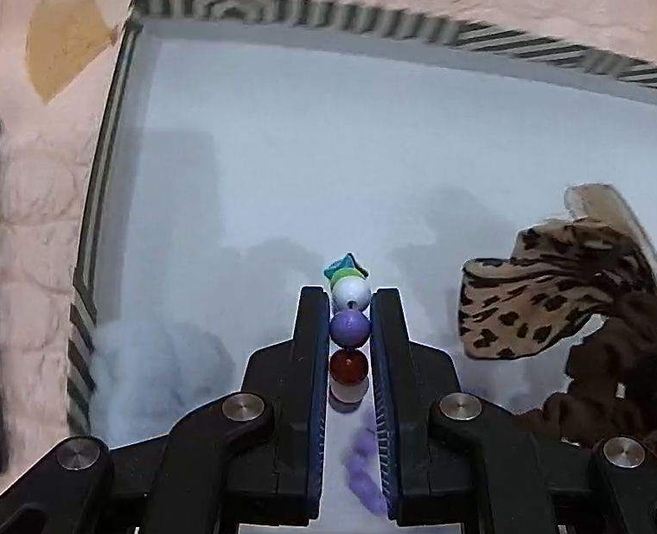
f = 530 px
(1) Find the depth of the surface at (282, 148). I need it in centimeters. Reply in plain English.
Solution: The distance between the lens and the surface at (282, 148) is 23 cm.
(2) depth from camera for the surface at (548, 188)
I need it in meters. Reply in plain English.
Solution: The surface at (548, 188) has a depth from the camera of 0.24 m.
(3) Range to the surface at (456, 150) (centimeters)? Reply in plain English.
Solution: Measured from the camera, the surface at (456, 150) is 24 cm away.
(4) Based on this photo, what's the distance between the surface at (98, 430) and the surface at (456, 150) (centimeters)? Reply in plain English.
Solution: The distance from the surface at (98, 430) to the surface at (456, 150) is 19 cm.
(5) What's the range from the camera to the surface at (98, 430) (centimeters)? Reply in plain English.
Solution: Seen from the camera, the surface at (98, 430) lies at a depth of 16 cm.
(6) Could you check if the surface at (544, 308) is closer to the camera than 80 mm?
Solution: nope
